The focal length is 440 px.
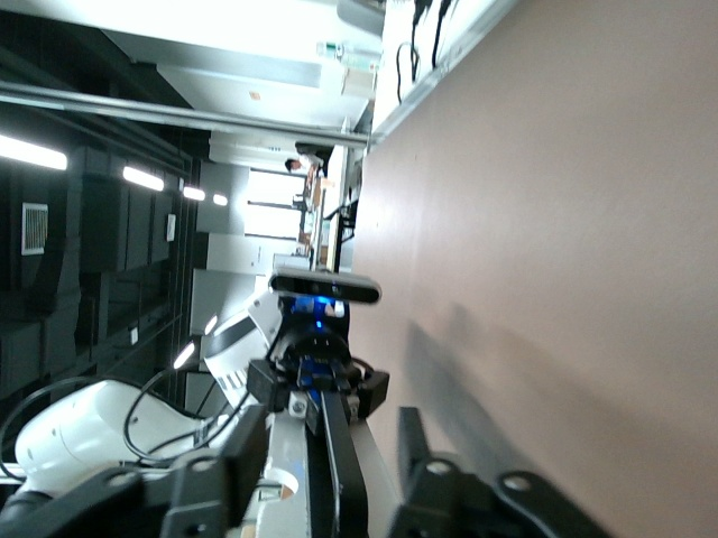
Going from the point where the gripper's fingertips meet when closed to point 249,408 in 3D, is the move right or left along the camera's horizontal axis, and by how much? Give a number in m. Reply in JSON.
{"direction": "left", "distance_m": 0.029}

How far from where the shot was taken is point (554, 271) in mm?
312

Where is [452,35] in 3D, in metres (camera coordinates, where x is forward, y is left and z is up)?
(0.559, -0.118, 0.306)

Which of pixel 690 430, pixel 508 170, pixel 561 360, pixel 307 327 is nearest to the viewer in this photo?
pixel 690 430

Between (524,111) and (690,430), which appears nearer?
(690,430)

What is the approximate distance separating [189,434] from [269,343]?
267 millimetres

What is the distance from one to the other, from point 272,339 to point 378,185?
789 mm

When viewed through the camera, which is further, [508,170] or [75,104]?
[75,104]

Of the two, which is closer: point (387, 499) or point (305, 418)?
point (387, 499)

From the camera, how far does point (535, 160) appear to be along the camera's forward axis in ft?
1.15

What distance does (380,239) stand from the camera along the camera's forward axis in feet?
3.31

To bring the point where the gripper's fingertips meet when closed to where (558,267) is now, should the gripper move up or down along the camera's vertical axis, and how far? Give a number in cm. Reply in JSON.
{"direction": "up", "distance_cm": 6.2}

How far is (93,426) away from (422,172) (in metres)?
0.61

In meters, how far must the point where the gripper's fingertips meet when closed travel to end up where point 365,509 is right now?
0.05

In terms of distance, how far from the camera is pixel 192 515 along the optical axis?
0.298ft

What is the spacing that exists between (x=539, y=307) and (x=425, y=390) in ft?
0.93

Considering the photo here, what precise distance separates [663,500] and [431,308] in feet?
1.28

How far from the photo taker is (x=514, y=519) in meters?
0.10

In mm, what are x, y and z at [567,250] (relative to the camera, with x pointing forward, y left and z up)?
(300, -142, 14)

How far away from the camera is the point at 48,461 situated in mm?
589

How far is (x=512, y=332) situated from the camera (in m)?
0.37

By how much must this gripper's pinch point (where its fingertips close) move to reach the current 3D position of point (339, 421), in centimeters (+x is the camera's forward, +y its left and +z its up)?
(8.0, 0.2, -2.6)

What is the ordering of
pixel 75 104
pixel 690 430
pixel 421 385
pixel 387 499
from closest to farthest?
pixel 690 430 < pixel 387 499 < pixel 421 385 < pixel 75 104

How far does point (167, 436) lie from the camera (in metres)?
0.60

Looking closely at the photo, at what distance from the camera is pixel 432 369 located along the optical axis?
55.7cm

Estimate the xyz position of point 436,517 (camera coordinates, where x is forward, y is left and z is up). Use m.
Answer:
(0.090, -0.016, -0.052)

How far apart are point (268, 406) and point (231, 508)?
21.2 cm
